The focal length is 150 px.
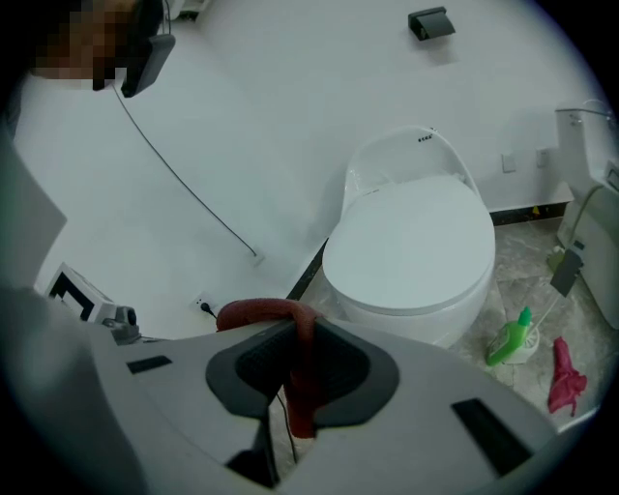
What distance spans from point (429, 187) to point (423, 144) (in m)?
0.179

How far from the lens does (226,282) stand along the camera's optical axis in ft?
1.984

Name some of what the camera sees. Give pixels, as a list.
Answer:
- pink cloth [563,375]
- white toilet [416,242]
- green spray bottle [511,338]

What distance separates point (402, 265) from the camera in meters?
0.192

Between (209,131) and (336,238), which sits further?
(209,131)

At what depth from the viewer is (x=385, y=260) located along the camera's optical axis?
0.714 ft

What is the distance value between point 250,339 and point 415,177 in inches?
22.12

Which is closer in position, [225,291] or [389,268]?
[389,268]

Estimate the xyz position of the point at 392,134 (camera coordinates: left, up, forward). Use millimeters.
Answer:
(-279, 378, 387)

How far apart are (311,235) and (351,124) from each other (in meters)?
0.757

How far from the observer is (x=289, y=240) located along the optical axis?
3.008ft

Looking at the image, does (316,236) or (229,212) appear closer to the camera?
(229,212)

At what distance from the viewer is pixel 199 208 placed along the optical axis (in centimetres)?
54.4

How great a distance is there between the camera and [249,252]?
706mm

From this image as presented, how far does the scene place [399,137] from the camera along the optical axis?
375 millimetres

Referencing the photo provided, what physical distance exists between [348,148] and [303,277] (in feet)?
2.726

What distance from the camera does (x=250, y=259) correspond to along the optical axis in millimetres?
706

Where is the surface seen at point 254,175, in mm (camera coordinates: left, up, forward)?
(318, 401, 759)
